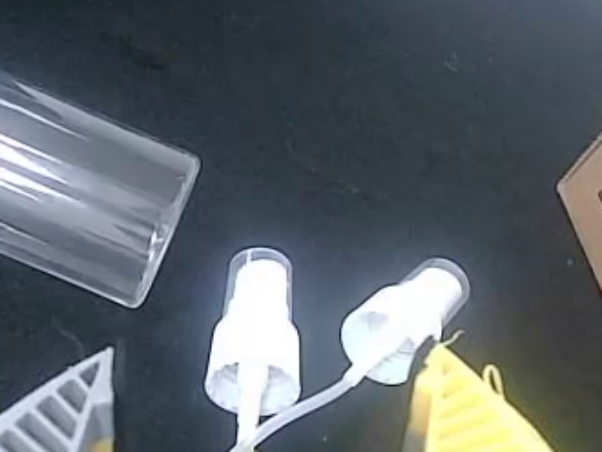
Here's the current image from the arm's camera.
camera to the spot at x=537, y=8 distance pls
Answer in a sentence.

The spot at x=537, y=8 sits about 44.3 cm away.

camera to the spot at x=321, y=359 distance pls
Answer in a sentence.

The spot at x=321, y=359 sits about 23.9 cm away.

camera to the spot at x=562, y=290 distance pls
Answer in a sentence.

The spot at x=562, y=290 sits about 30.1 cm away.

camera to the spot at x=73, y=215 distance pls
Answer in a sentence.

The spot at x=73, y=215 sits about 19.8 cm away.

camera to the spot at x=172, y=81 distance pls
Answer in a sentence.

The spot at x=172, y=81 sits about 29.6 cm away.

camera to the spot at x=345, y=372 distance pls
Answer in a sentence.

The spot at x=345, y=372 sits about 23.9 cm away.

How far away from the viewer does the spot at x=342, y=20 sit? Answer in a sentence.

The spot at x=342, y=20 sits about 36.6 cm away.

